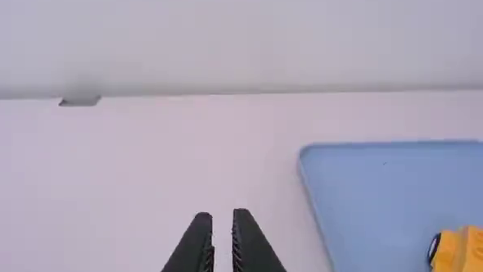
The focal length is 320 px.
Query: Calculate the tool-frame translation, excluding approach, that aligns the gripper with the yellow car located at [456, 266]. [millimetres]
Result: right: 185 mm / down: 149 mm
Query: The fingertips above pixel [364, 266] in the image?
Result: yes
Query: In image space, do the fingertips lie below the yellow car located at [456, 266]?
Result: no
